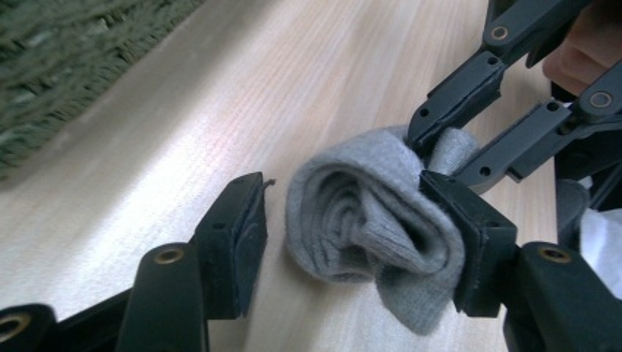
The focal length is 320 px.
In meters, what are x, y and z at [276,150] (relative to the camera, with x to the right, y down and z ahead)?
(-0.013, -0.010, 0.123)

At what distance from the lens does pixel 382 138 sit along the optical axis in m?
0.090

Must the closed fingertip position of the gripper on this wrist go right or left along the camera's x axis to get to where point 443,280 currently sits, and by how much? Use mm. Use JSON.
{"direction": "right", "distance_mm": 20}

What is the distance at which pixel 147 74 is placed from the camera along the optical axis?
0.118 m

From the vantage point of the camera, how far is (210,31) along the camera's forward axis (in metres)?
0.137

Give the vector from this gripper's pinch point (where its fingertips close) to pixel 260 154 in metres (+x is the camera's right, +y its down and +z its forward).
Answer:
(-0.029, -0.015, 0.006)

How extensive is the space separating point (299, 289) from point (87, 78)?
94mm

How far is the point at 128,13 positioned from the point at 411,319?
0.123 m

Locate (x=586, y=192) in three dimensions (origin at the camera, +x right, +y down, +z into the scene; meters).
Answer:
(0.209, 0.013, 0.240)

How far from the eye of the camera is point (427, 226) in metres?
0.072

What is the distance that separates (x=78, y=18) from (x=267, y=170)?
0.231 feet

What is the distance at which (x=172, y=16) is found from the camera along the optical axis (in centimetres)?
12.5

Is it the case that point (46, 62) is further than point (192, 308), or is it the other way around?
point (46, 62)

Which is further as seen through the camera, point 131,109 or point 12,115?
point 131,109

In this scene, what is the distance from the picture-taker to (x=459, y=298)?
0.230 feet

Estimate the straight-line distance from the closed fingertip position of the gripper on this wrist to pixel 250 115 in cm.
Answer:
4.8

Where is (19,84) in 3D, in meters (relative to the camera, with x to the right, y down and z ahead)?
(-0.073, -0.023, 0.079)

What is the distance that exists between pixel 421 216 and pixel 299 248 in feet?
0.129

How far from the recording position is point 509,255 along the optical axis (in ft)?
0.211

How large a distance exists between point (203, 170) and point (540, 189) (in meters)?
0.167

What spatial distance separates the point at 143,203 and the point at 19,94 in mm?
41

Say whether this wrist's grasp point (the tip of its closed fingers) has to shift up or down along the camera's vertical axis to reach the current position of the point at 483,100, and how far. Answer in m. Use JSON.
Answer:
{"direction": "up", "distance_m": 0.034}

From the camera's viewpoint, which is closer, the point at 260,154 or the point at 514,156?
the point at 514,156

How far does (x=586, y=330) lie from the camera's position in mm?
45

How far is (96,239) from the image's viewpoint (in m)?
0.091

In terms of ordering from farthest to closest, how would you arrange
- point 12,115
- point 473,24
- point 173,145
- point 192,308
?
point 473,24 > point 173,145 > point 12,115 > point 192,308

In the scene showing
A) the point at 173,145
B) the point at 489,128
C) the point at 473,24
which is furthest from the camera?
the point at 473,24
